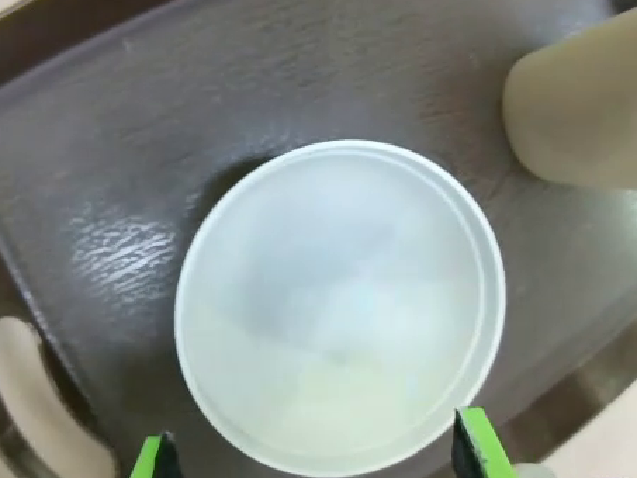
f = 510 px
[request] is the white bowl @ (339,309) closer than 9 centimetres to the camera
Return JSON.
[reply] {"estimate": false}
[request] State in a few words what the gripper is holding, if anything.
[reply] Nothing; it appears empty.
[request] How far away does pixel (599,92) sit from the point where this was shot in cm? Return JSON.
[reply] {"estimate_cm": 17.0}
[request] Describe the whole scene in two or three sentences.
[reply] A round, white, shallow dish or lid lies on a dark brown, glossy surface, seen from above. A beige, rounded object is partly visible at the upper right, and a curved beige piece shows at the lower left. Two green-tipped gripper fingers reach in from the bottom edge.
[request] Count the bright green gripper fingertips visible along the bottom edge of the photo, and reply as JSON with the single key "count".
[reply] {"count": 2}
